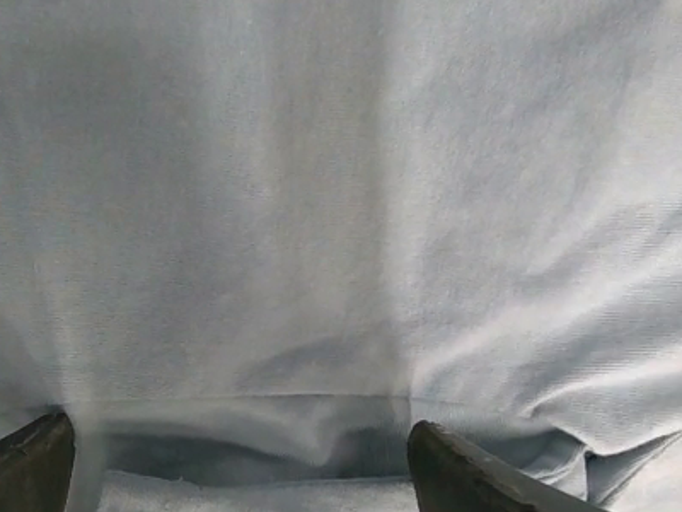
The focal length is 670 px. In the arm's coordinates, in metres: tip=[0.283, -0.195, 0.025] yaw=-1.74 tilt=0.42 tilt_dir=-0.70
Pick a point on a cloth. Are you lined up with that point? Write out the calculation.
Cloth: pixel (256, 203)
Going straight down, the gripper lands at: (234, 416)
Error right in the picture ≈ 0.004 m
Error up in the picture ≈ 0.050 m
Picture right, in the arm's axes = (cos(yaw), sin(yaw)) = (cos(-1.74), sin(-1.74)) = (-0.168, -0.986)
Picture up, in the arm's axes = (-sin(yaw), cos(yaw)) = (0.986, -0.168)
Move = error right × picture right + error up × picture up = 0.004 × (-0.168, -0.986) + 0.050 × (0.986, -0.168) = (0.049, -0.012) m
Goal = tip + move = (0.283, -0.195) + (0.049, -0.012) = (0.332, -0.207) m
Distance to move = √(0.049² + (-0.012)²) = 0.050 m
Lined up (within 0.02 m)? 0.050 ≥ 0.02, so no
